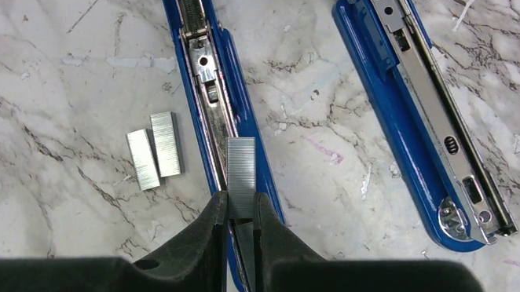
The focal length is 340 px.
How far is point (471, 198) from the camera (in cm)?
16.1
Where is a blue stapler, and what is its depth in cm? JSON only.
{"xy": [466, 217], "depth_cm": 16.3}
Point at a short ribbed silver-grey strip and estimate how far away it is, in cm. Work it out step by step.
Pixel: (137, 138)
Opposite edges: (136, 131), (150, 188)
Apparent size = sqrt((150 - 136)^2 + (188 - 131)^2) = 59 px
True size ≈ 3.2 cm
Depth = focal length * true size / apparent size = 340 * 3.2 / 59 = 18.4 cm
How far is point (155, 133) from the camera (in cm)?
18.9
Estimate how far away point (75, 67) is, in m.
0.197
